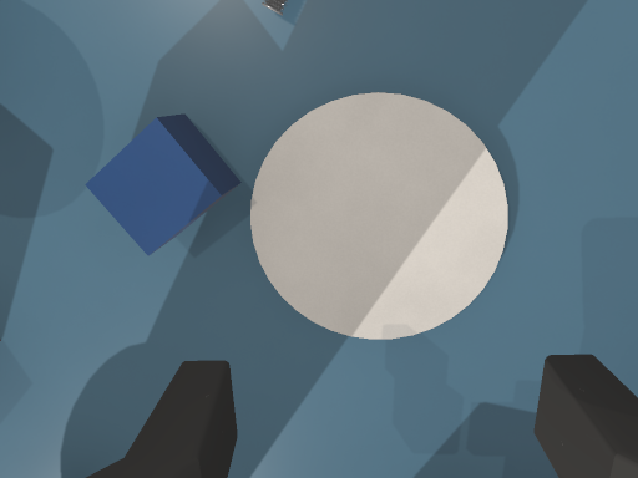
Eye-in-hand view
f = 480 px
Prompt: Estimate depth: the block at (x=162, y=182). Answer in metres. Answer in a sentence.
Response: It's roughly 0.17 m from the lens.

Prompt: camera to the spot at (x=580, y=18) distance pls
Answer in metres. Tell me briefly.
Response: About 0.15 m.

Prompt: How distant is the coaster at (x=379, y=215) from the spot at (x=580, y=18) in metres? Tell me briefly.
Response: Looks like 0.09 m.

